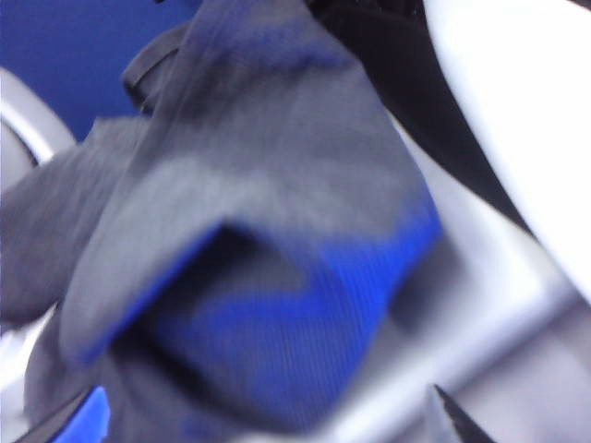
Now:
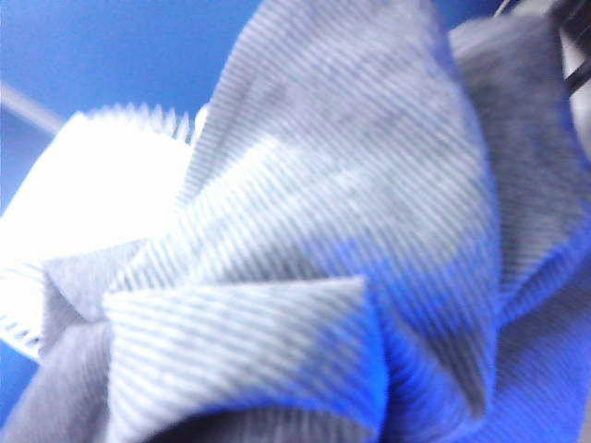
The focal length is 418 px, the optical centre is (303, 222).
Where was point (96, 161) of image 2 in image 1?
out of view
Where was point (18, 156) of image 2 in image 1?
out of view
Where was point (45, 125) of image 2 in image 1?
out of view
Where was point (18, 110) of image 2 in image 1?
out of view
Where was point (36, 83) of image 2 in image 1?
out of view
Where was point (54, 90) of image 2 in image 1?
out of view
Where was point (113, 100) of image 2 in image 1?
out of view
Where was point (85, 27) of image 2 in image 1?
out of view
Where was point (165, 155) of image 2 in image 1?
out of view
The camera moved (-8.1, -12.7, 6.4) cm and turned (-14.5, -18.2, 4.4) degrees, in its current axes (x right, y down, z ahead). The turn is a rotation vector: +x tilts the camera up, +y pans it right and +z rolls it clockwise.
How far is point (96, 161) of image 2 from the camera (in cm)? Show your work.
Match in image 1: out of view, so can't triangulate
Depth by eye ≈ 27.7 cm
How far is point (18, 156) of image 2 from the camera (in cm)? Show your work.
Match in image 1: out of view, so can't triangulate
Depth by eye ≈ 46.5 cm
